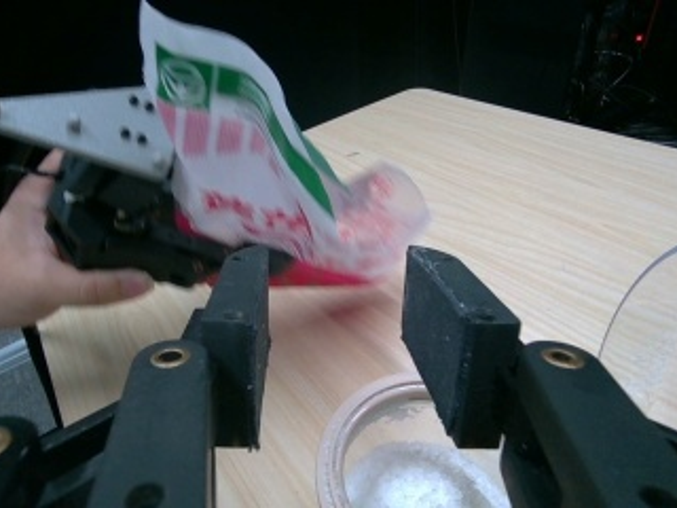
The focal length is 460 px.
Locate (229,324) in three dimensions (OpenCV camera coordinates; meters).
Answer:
(-0.017, 0.011, 0.070)

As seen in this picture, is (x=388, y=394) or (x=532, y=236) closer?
(x=388, y=394)

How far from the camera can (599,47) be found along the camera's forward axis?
171.1cm

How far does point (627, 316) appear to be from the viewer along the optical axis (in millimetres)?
143

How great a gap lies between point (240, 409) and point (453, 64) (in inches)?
66.26

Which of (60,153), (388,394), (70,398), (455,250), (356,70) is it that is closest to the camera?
(388,394)

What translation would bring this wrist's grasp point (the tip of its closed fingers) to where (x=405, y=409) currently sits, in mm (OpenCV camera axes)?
(28, 54, 74)

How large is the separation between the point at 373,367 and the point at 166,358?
25.0 cm

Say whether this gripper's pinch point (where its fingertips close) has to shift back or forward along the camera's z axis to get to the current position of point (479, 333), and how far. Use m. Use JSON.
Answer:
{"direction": "back", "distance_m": 0.037}

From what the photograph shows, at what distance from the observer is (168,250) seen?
0.764ft

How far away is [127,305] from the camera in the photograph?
37.5 centimetres

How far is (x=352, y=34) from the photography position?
4.933 ft

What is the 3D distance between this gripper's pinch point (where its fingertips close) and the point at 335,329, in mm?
226

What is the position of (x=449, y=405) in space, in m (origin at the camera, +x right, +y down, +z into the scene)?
(0.019, 0.027, 0.083)

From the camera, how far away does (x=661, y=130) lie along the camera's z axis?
1717 millimetres

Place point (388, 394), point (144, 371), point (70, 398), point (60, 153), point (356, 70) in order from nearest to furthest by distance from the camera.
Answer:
point (144, 371) → point (388, 394) → point (60, 153) → point (70, 398) → point (356, 70)

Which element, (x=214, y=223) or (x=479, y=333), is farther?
(x=214, y=223)

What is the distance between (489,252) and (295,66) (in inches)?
47.74

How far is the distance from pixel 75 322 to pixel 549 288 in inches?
14.73

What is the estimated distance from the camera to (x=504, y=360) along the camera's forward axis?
7.7 cm

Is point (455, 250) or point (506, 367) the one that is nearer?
point (506, 367)

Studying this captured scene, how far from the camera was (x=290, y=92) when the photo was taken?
1.445 m

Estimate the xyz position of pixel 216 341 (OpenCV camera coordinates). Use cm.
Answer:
(-1.9, 1.4, 7.1)

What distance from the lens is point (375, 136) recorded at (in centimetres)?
58.7

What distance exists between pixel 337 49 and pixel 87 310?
1344mm

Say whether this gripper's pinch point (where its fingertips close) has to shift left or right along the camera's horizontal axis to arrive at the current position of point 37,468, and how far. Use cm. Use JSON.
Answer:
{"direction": "left", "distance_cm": 3.7}

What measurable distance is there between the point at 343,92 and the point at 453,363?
1609 mm
